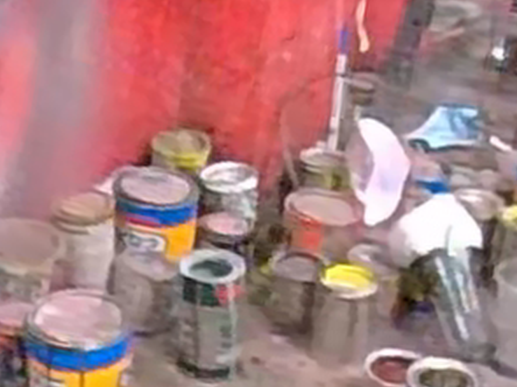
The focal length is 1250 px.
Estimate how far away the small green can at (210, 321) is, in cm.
144.3
